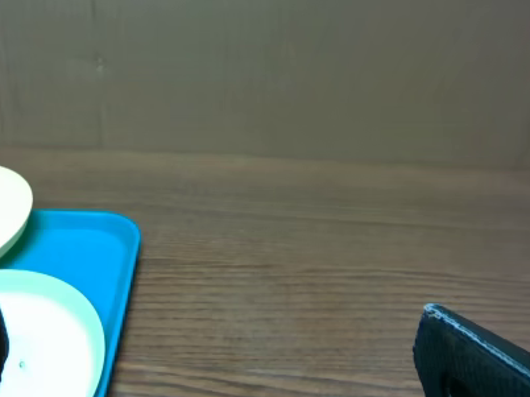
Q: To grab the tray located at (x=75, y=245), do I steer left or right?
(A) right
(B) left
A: B
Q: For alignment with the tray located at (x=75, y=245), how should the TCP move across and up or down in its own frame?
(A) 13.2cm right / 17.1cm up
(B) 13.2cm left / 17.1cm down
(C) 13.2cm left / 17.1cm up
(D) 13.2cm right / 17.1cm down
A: B
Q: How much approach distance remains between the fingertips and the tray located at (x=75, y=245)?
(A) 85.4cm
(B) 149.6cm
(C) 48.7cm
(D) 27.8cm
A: D
